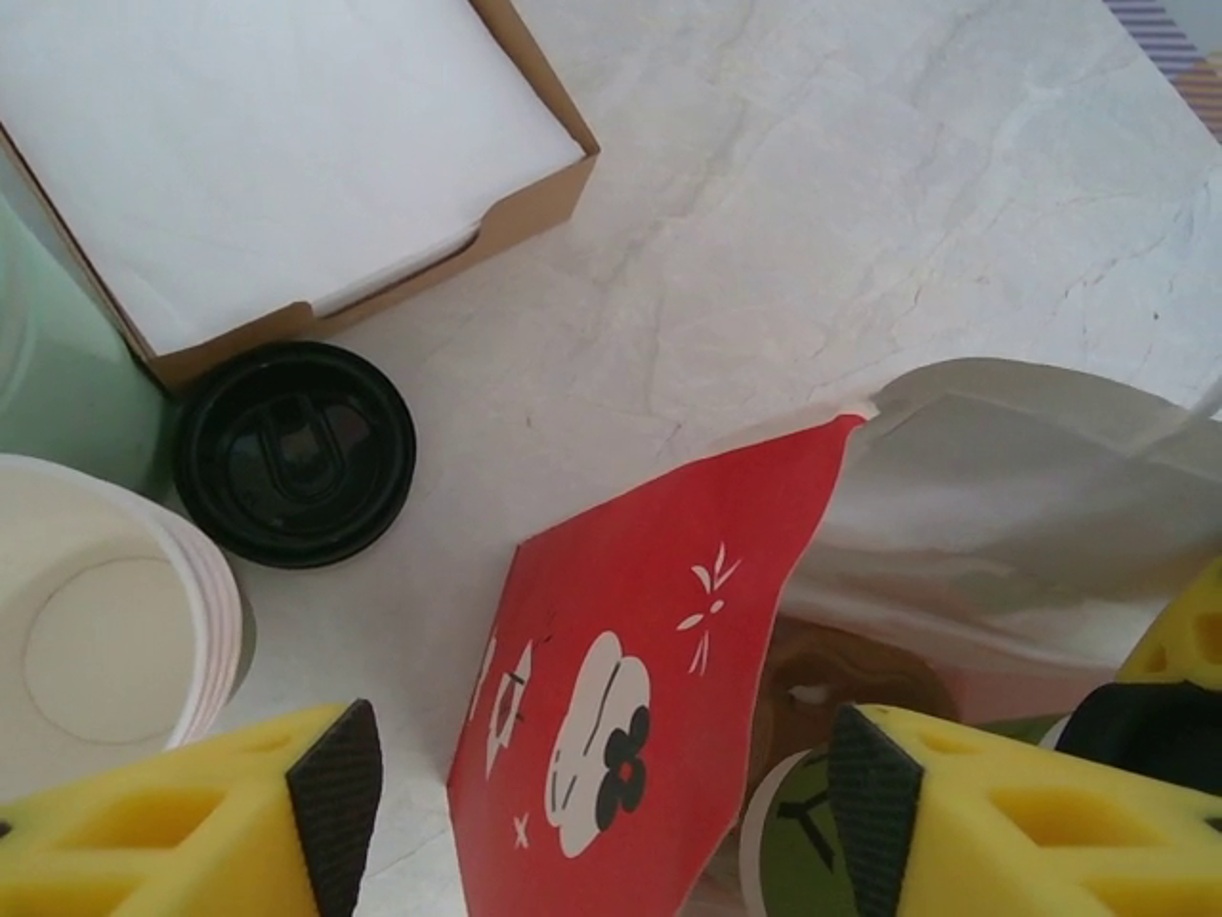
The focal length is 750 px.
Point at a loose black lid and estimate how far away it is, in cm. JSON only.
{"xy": [296, 453], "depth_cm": 30.6}
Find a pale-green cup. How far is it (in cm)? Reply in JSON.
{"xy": [48, 363], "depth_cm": 19.5}
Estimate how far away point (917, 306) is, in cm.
43.3
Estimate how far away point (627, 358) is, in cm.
37.7
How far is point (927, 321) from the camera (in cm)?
43.2
